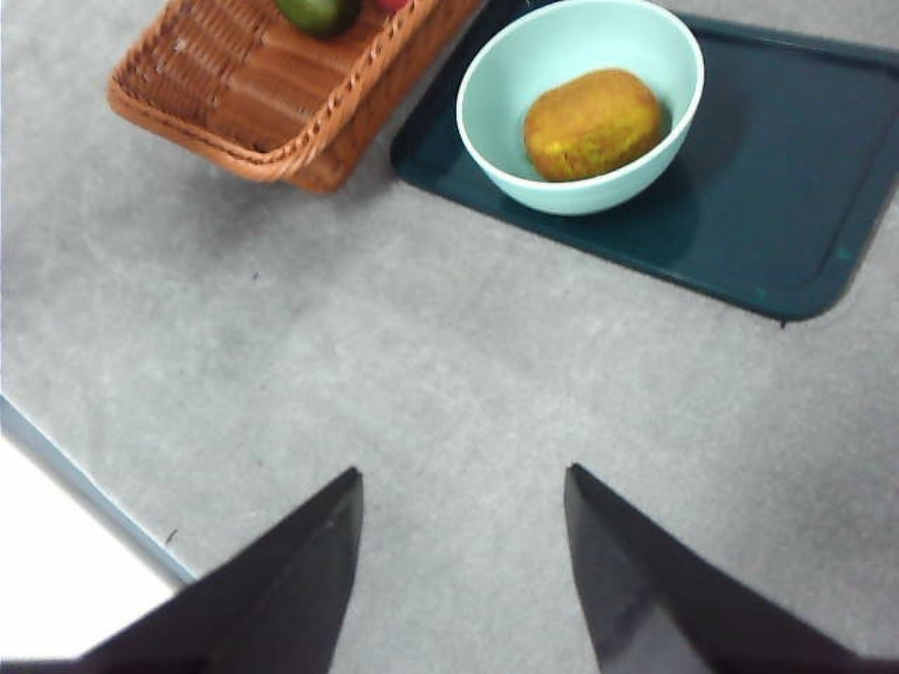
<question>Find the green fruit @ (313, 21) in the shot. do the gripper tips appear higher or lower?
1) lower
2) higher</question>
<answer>1)</answer>
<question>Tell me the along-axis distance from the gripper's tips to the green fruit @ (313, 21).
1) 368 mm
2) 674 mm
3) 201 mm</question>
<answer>1)</answer>
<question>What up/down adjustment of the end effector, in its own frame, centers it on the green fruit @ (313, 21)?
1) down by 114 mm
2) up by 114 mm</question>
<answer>2)</answer>
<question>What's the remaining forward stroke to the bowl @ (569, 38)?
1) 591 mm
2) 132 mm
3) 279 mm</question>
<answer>3)</answer>
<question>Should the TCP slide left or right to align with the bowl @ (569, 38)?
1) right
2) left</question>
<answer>1)</answer>
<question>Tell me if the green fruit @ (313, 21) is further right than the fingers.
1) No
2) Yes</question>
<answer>1)</answer>
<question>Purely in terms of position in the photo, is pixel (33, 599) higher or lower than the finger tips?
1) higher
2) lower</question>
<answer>2)</answer>
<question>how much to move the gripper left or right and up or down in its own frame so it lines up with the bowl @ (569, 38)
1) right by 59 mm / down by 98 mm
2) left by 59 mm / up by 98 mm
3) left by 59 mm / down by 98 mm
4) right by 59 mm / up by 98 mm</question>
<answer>4)</answer>
